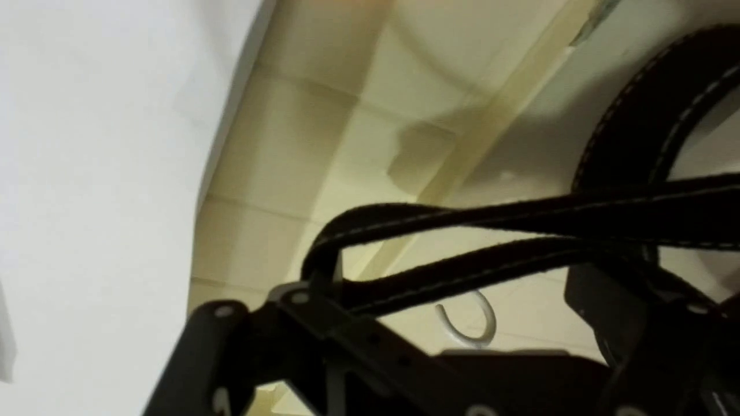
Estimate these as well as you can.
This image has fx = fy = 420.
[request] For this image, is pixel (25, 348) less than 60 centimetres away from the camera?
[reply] Yes.
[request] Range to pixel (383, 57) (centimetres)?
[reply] It's roughly 17.7 centimetres from the lens.
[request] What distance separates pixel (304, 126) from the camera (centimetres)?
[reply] 19.9 centimetres or so.
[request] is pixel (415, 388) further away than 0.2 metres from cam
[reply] No.
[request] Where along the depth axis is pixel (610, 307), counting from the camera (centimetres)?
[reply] 13.2 centimetres from the camera.
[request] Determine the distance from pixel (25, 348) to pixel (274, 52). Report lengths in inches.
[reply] Around 11.8 inches, point to point.
